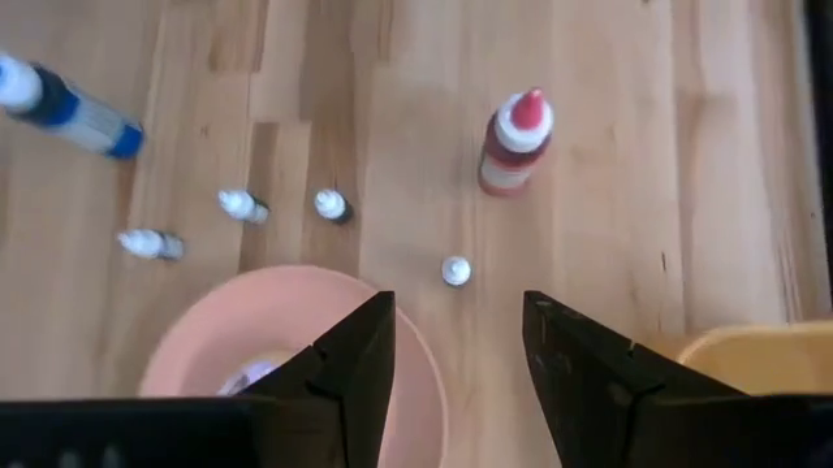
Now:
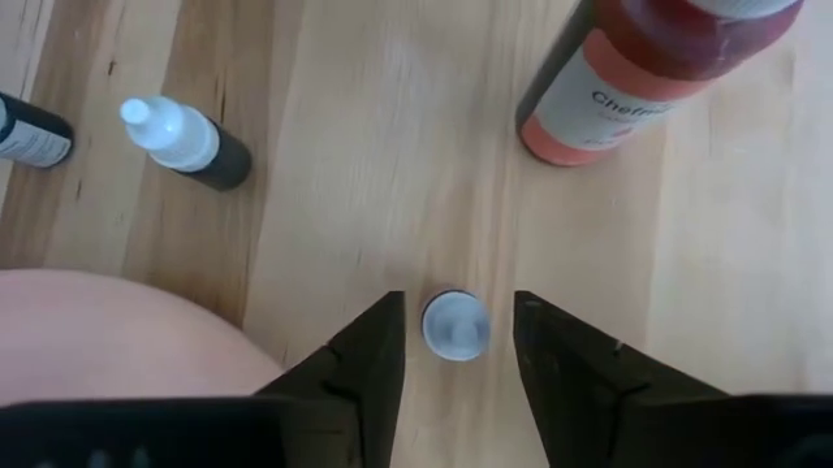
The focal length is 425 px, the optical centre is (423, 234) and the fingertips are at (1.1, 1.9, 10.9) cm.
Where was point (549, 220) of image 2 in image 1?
[500, 223]
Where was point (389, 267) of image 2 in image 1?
[424, 253]
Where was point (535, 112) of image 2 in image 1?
[482, 173]
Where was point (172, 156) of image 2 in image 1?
[328, 213]
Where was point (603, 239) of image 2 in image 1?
[527, 230]
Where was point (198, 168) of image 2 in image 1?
[337, 216]
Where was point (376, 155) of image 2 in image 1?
[412, 202]
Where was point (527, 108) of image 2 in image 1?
[479, 171]
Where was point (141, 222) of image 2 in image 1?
[304, 245]
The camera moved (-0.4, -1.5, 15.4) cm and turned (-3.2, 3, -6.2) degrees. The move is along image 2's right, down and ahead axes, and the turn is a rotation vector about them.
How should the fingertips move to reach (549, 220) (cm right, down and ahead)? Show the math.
Same point in image 1: (500, 223)
Lens distortion: small
With the camera's turn undone = (500, 223) rotated by (3.2, -3, 6.2) degrees = (479, 207)
Disparity in x = 479 - 549 = -70 px
Pixels from centre = 479 - 423 = 56 px
Depth = (focal length · move right - pixels from centre · move ahead) / disparity = (425 · (-0.4) - 56 · 15.4) / (-70) = (-170 - 862.4) / (-70) = -1032.4 / (-70) = 14.7 cm
Right of the camera = (x - centre x) · depth / focal length = (549 - 423) · 14.7 / 425 = 4.4 cm
Down from the camera = (y - centre y) · depth / focal length = (220 - 234) · 14.7 / 425 = -0.5 cm
Offset = (right, down, depth) - fingertips = (4.4, -0.5, 14.7) - (1.1, 1.9, 10.9) = (3.3, -2.4, 3.8) cm
Between the fingers? no
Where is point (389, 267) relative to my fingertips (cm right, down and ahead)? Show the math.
Same point in image 1: (424, 253)
Lens distortion: small
With the camera's turn undone = (424, 253) rotated by (3.2, -3, 6.2) degrees = (401, 228)
Disparity in y = 228 - 267 = -39 px
Pixels from centre = 228 - 234 = -6 px
Depth = (focal length · move down - pixels from centre · move ahead) / disparity = (425 · (-1.5) - (-6) · 15.4) / (-39) = (-637.5 - (-92.4)) / (-39) = -545.1 / (-39) = 14.0 cm
Right of the camera = (x - centre x) · depth / focal length = (389 - 423) · 14.0 / 425 = -1.1 cm
Down from the camera = (y - centre y) · depth / focal length = (267 - 234) · 14.0 / 425 = 1.1 cm
Offset = (right, down, depth) - fingertips = (-1.1, 1.1, 14.0) - (1.1, 1.9, 10.9) = (-2.2, -0.8, 3.1) cm
Between the fingers? no
